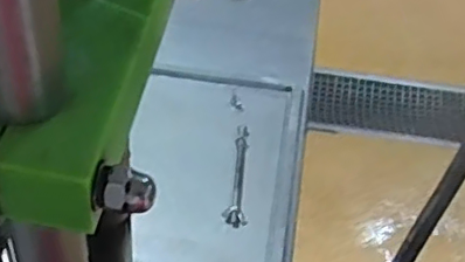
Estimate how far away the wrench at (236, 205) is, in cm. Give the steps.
Opposite edges: (238, 127), (235, 228)
Actual span across the view: about 9.7 cm
Span in the image = sqrt((238 - 235)^2 + (228 - 127)^2) = 101 px
Focal length: about 690 px
Distance from the camera = focal length * actual span / span in the image = 690 * 9.7 / 101 = 66.3 cm
